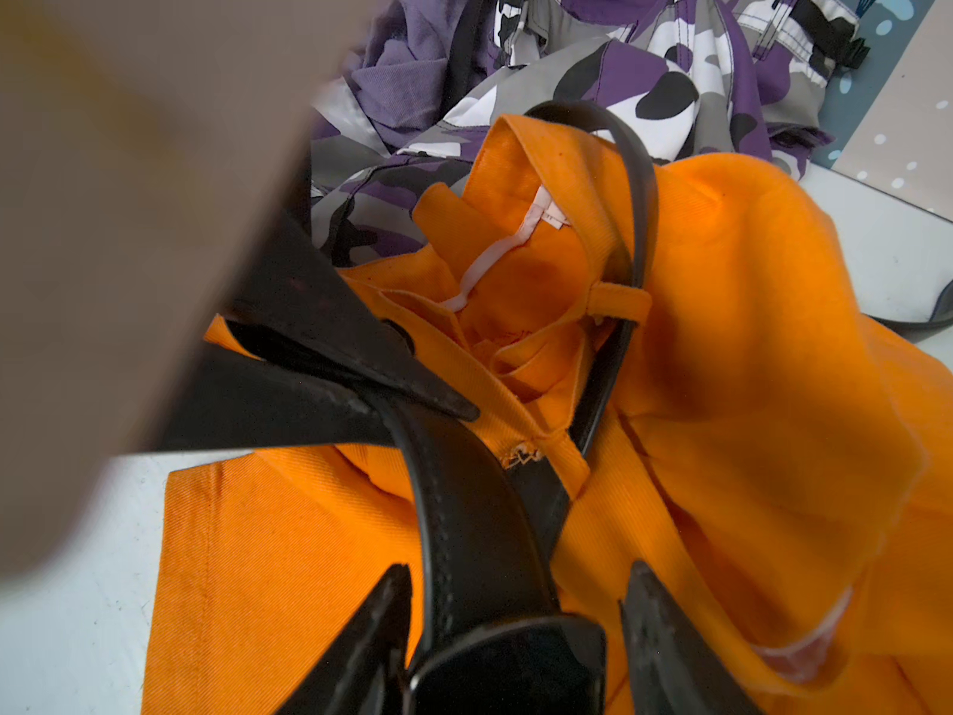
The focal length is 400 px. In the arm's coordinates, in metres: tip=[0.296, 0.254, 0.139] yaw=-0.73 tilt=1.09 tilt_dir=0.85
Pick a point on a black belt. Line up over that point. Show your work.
Black belt: pixel (473, 525)
Where the gripper would land: (519, 581)
Offset right in the picture ≈ -0.010 m
Offset up in the picture ≈ 0.007 m
Picture right, in the arm's axes = (cos(yaw), sin(yaw)) = (cos(-0.73), sin(-0.73)) = (0.745, -0.667)
Picture up, in the arm's axes = (-sin(yaw), cos(yaw)) = (0.667, 0.745)
Move = offset right × picture right + offset up × picture up = -0.010 × (0.745, -0.667) + 0.007 × (0.667, 0.745) = (-0.003, 0.012) m
Goal = tip + move = (0.296, 0.254) + (-0.003, 0.012) = (0.293, 0.266) m
Distance to move = √((-0.003)² + 0.012²) = 0.012 m
Lined up to begin with (within 0.02 m)? 0.012 < 0.02, so yes
